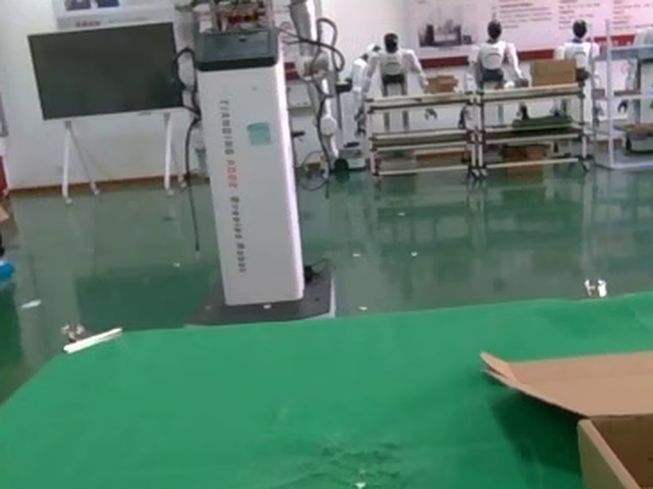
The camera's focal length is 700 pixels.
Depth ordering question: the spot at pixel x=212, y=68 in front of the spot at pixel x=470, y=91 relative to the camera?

yes

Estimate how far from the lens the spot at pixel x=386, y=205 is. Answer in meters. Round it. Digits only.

5.0

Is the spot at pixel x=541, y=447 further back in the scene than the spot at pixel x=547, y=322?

no

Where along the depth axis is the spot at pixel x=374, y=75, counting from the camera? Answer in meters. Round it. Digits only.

5.8

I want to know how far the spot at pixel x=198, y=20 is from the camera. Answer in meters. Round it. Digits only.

2.7

